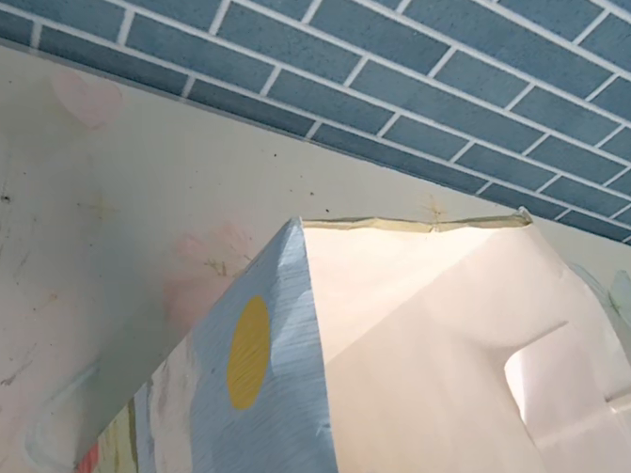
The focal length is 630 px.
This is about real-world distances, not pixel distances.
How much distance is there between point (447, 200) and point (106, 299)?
0.382 m

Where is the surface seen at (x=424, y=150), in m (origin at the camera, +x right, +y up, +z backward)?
(0.113, 0.078, -0.667)

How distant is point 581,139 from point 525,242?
20.91 inches

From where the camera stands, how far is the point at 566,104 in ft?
2.063

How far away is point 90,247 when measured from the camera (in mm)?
441

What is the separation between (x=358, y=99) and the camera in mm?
604

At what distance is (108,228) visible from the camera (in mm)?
456

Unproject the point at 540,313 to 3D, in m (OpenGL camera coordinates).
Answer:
(0.074, -0.025, -0.207)

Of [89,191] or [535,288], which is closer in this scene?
[535,288]

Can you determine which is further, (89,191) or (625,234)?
(625,234)

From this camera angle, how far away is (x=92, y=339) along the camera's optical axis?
40.9cm

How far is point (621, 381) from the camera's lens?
7.88 inches

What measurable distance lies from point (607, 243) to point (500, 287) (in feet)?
2.238

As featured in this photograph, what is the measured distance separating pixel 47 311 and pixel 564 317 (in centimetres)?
32.1

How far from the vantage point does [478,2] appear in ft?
1.730

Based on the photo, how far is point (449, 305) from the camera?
0.675ft

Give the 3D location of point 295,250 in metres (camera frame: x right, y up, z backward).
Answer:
(-0.004, -0.003, -0.118)

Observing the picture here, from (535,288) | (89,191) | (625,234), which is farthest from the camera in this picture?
(625,234)

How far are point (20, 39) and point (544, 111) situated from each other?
0.474 metres

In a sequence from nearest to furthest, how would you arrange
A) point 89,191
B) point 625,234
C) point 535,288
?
1. point 535,288
2. point 89,191
3. point 625,234

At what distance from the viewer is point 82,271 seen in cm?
43.0

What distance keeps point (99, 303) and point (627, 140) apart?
0.557m
